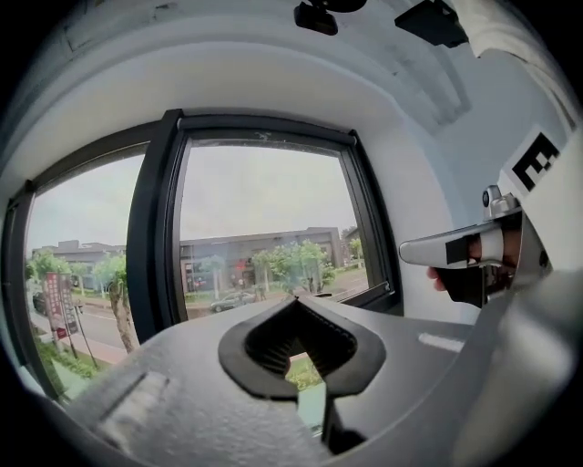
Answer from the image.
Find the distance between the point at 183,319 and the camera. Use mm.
302 mm
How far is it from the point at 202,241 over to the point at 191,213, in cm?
10.2 cm
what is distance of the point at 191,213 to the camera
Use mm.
397 mm
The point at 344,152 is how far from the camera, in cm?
65.5 cm
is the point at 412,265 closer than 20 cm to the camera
no
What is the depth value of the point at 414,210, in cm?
43.0 cm
